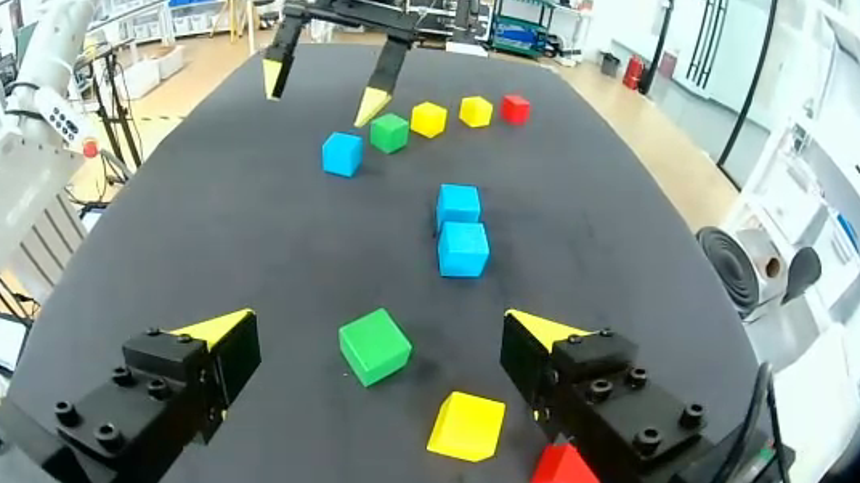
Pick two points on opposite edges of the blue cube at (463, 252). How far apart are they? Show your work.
True span ≈ 3.9 cm
Edge pixels: (463, 223), (463, 276)
Span in pixels = 276 - 223 = 53 px
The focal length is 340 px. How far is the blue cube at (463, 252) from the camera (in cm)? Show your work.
Distance from the camera = focal length × true span / span in pixels = 340 × 3.9 / 53 = 25.0 cm
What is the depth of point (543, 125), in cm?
46.3
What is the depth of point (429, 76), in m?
0.570
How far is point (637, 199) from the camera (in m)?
0.342
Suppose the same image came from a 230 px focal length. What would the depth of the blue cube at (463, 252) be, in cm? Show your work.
Distance from the camera = focal length × true span / span in pixels = 230 × 3.9 / 53 = 16.9 cm
